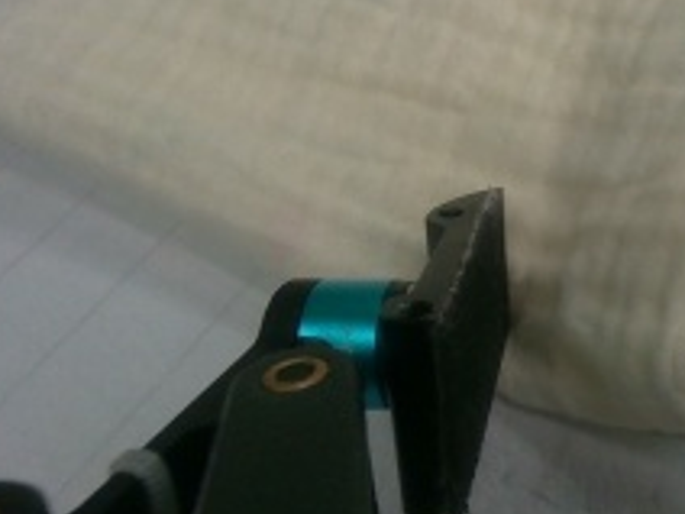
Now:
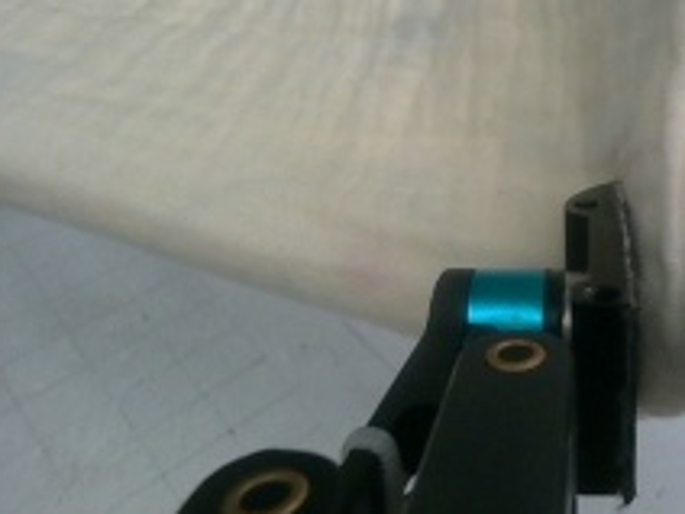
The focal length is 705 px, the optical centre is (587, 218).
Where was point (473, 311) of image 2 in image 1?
on the gripper
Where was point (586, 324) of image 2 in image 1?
on the gripper
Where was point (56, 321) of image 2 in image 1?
out of view
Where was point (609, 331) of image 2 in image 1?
on the gripper
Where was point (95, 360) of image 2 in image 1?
out of view
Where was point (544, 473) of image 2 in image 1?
on the gripper
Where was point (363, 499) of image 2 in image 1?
on the gripper
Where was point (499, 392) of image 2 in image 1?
on the gripper
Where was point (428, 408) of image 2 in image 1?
on the gripper
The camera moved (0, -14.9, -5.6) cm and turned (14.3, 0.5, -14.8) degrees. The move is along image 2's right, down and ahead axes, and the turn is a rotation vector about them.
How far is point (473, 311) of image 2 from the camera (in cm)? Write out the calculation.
Match in image 1: it moves with the camera, so can't triangulate
Estimated depth ≈ 8.3 cm
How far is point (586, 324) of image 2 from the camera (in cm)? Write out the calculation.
Match in image 1: it moves with the camera, so can't triangulate
Estimated depth ≈ 7.8 cm
